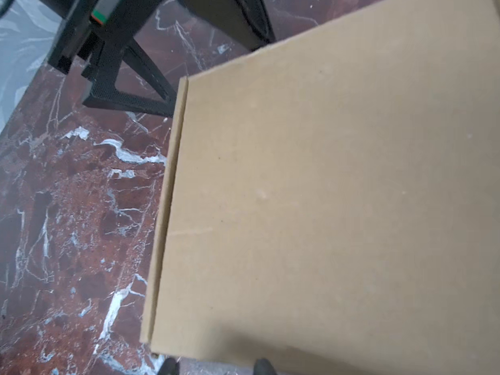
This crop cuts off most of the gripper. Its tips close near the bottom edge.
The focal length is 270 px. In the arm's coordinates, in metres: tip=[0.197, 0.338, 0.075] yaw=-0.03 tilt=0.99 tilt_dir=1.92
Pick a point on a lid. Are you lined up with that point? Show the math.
Lid: at (358, 202)
Going straight down, the gripper lands at: (232, 367)
Error right in the picture ≈ 0.056 m
Error up in the picture ≈ 0.055 m
Picture right, in the arm's axes = (cos(yaw), sin(yaw)) = (cos(-0.03), sin(-0.03)) = (1.000, -0.030)
Picture up, in the arm's axes = (-sin(yaw), cos(yaw)) = (0.030, 1.000)
Move = error right × picture right + error up × picture up = 0.056 × (1.000, -0.030) + 0.055 × (0.030, 1.000) = (0.058, 0.053) m
New position = tip + move = (0.197, 0.338) + (0.058, 0.053) = (0.255, 0.391) m
Length of the move = √(0.058² + 0.053²) = 0.079 m
Lined up (within 0.02 m)? 0.079 ≥ 0.02, so no
